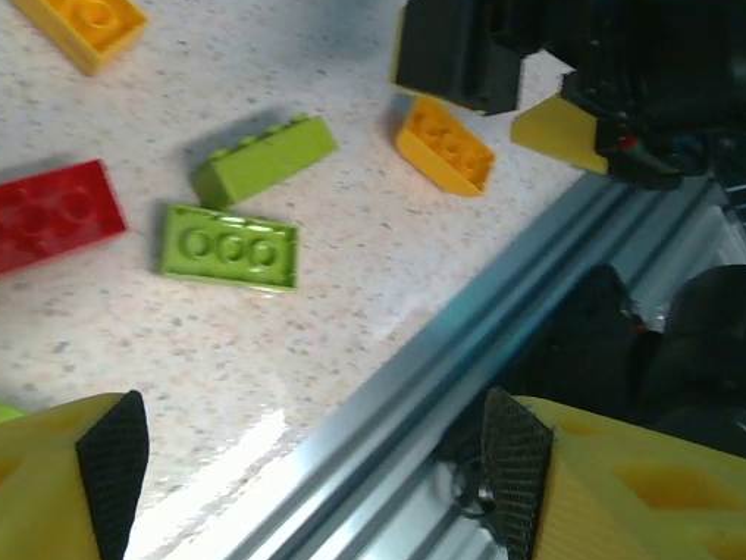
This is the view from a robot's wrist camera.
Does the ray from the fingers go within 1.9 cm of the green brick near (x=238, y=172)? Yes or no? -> no
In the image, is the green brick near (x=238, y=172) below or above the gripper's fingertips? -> In the image, the green brick near (x=238, y=172) is above the gripper's fingertips.
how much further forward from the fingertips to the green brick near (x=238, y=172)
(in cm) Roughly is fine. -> Close to 16 cm.
